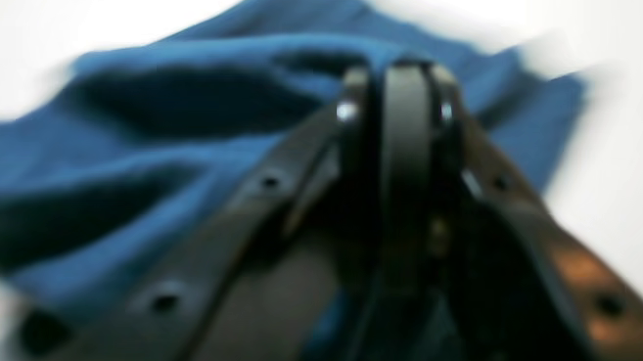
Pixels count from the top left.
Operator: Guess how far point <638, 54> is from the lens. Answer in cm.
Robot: 36.9cm from the camera.
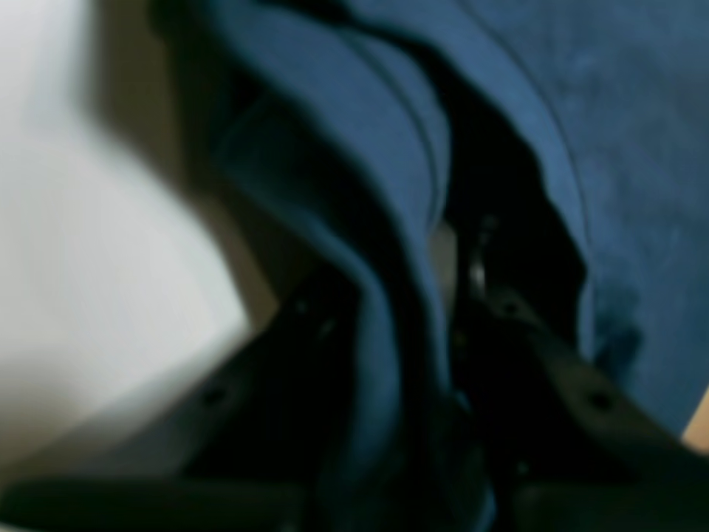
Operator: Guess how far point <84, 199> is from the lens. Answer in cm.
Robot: 7.7cm from the camera.
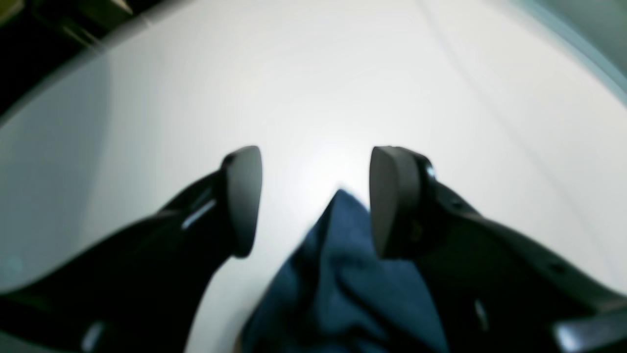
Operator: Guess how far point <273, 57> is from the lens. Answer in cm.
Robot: 31.1cm from the camera.
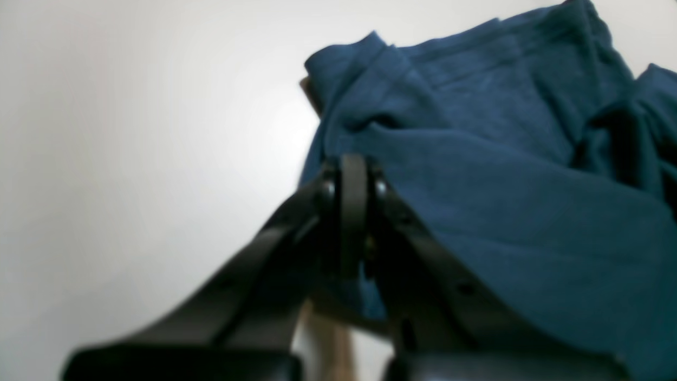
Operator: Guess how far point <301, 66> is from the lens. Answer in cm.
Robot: 16.3cm from the camera.
